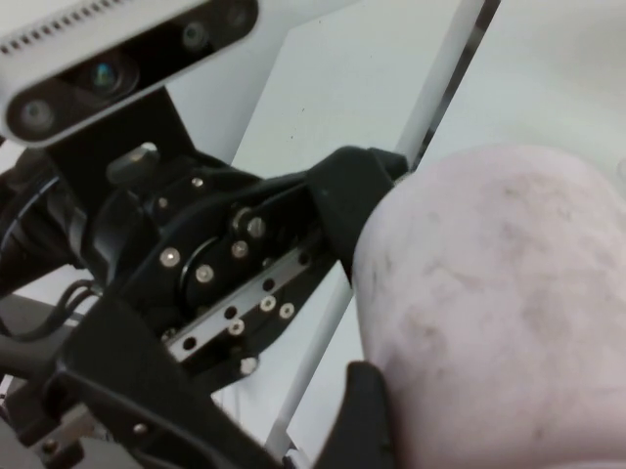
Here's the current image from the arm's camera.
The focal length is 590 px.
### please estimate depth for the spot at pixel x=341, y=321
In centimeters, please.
About 68.2 cm.

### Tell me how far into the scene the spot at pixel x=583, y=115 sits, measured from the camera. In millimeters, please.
About 501 mm.

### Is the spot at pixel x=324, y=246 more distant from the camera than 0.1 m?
Yes.

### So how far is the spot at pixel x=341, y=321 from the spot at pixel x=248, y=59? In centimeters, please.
About 76.0 cm.

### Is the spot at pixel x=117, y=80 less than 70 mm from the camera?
No.

